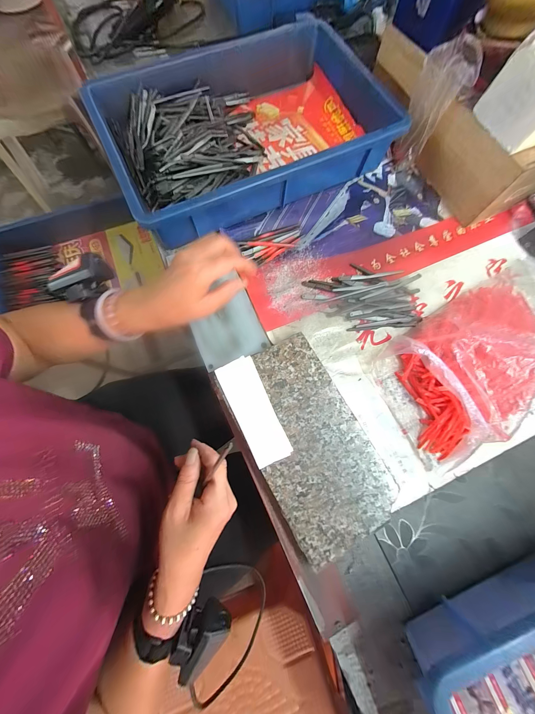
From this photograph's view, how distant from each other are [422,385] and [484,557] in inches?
8.33

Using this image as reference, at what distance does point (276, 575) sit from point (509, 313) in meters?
0.63

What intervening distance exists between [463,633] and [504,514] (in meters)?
0.15

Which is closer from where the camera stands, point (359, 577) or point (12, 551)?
point (12, 551)

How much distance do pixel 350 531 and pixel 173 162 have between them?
53.9 centimetres

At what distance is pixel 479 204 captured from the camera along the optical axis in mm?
368

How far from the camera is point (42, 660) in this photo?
17.5 cm

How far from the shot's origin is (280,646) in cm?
41.5

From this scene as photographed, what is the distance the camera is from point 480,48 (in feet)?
0.97

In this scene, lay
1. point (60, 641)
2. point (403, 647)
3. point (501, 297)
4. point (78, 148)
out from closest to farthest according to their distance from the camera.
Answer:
point (60, 641), point (403, 647), point (501, 297), point (78, 148)

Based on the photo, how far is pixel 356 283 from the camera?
1.185 feet

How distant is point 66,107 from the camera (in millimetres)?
826

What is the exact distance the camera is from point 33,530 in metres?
0.22

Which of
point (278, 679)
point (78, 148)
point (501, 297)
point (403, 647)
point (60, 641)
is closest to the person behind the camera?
point (60, 641)

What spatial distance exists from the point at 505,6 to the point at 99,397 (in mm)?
792

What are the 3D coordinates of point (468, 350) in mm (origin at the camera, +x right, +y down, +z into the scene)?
(240, -8, 287)

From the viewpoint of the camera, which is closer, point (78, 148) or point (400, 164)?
point (400, 164)

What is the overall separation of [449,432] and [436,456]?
0.04 metres

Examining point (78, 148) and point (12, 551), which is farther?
point (78, 148)

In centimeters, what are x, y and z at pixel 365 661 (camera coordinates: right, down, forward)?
(10.6, 33.0, 25.9)

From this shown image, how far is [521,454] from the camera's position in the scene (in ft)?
1.03

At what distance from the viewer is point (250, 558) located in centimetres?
37.4

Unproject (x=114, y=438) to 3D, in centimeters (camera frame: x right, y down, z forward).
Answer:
(-20.8, 11.1, 32.7)
